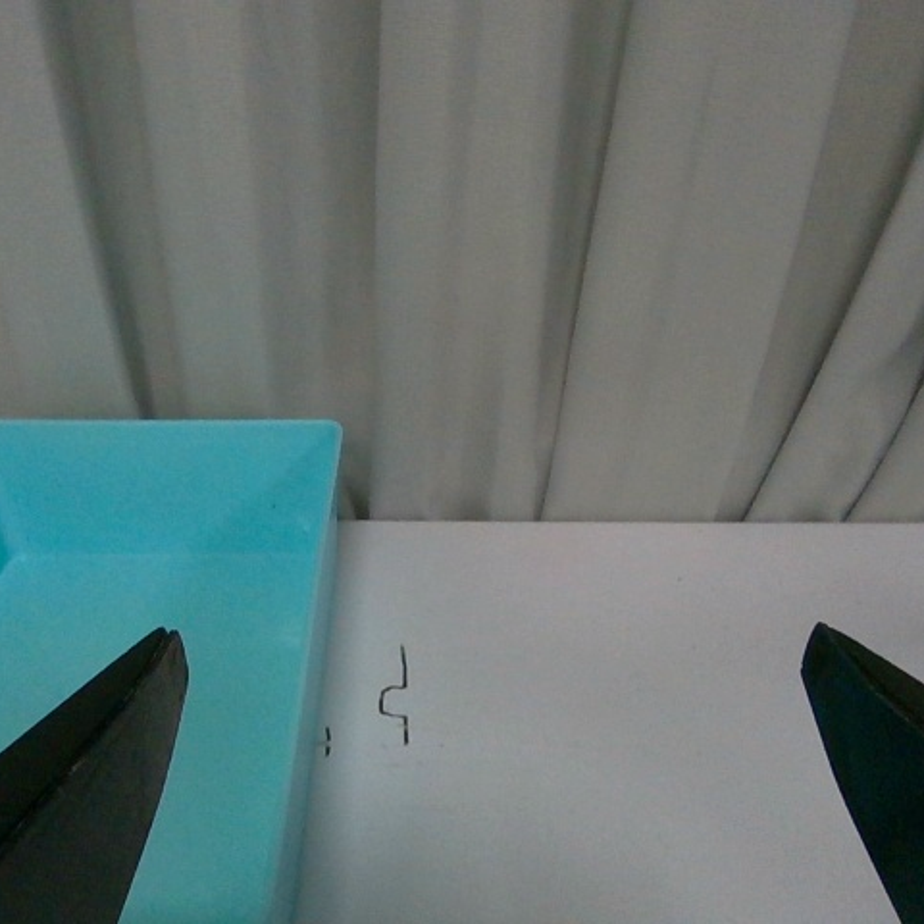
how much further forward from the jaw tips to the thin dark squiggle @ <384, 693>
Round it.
About 23 cm

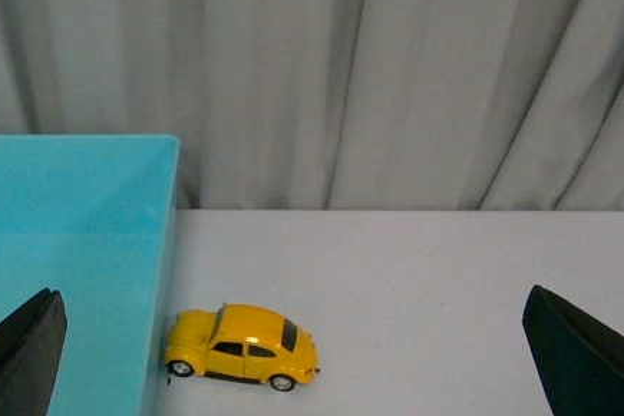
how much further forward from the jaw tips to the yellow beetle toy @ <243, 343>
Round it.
About 19 cm

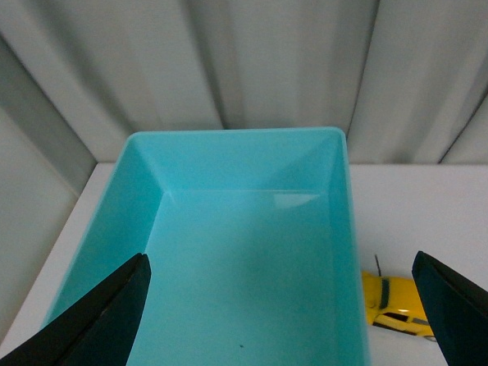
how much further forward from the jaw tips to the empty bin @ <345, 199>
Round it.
About 17 cm

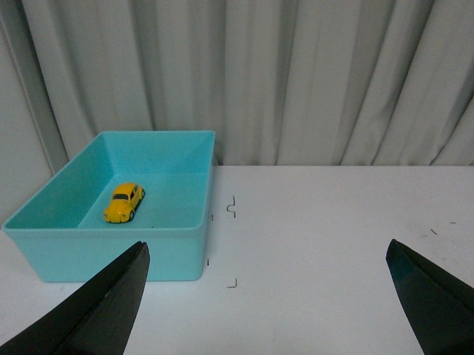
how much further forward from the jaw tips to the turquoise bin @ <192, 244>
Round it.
About 19 cm

